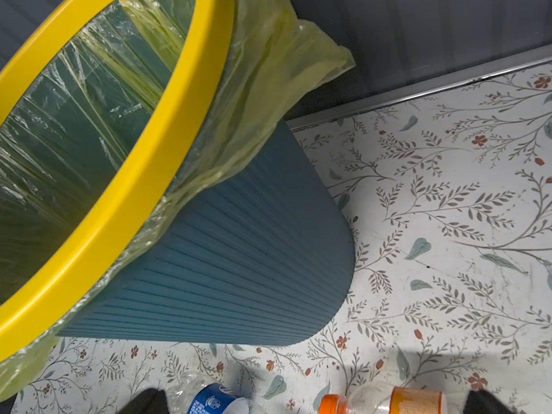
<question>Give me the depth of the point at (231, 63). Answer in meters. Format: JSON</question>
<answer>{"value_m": 0.15}</answer>
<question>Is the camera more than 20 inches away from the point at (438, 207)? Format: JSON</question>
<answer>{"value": false}</answer>
